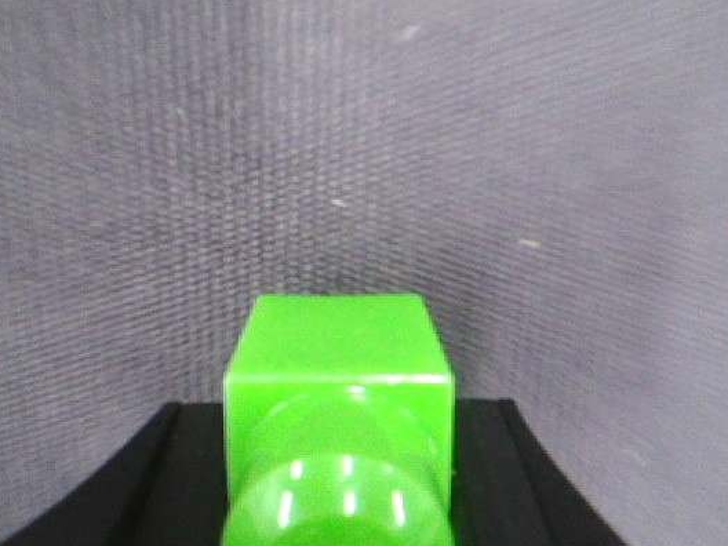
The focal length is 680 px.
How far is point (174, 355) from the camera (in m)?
0.14
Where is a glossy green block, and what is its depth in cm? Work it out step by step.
Location: (338, 386)
Endpoints: (226, 455), (450, 455)
Apparent size = 450 − 226 = 224 px
True size ≈ 3.0 cm
Distance = focal length × true size ÷ apparent size = 680 × 3.0 ÷ 224 = 9.1 cm
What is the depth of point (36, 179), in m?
0.13
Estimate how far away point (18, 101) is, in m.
0.13
